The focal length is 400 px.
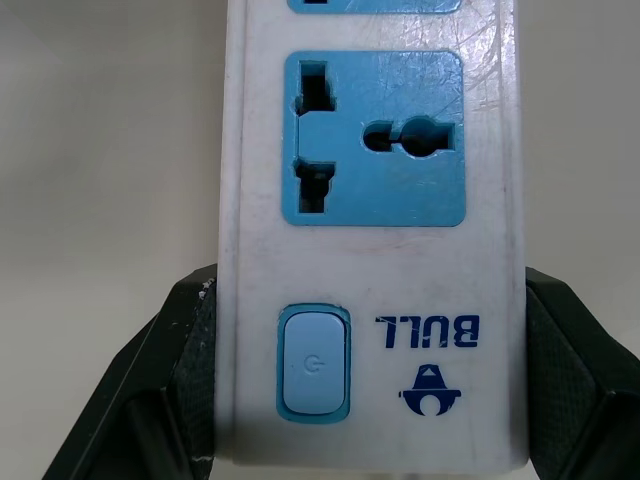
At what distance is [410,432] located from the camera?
7.3 centimetres

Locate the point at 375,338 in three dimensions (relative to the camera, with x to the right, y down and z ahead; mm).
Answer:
(10, 18, 74)

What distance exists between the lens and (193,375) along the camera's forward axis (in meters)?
0.07

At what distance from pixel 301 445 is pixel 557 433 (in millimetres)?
45

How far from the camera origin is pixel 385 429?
7.4 cm

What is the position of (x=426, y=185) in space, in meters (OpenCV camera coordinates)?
(0.020, -0.011, 0.075)

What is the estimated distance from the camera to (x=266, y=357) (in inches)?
2.95

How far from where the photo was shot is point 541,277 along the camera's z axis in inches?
3.09

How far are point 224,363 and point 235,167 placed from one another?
0.124 feet

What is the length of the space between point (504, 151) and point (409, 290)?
0.03 m

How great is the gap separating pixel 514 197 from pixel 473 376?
0.113 ft

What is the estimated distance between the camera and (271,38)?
0.08 meters

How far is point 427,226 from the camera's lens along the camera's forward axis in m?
0.07

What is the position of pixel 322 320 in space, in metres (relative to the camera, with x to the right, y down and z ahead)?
(0.000, 0.015, 0.074)

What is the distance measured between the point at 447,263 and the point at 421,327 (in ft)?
0.04

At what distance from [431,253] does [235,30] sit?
0.06 meters

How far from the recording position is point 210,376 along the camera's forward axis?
74 mm

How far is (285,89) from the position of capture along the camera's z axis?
0.08 metres
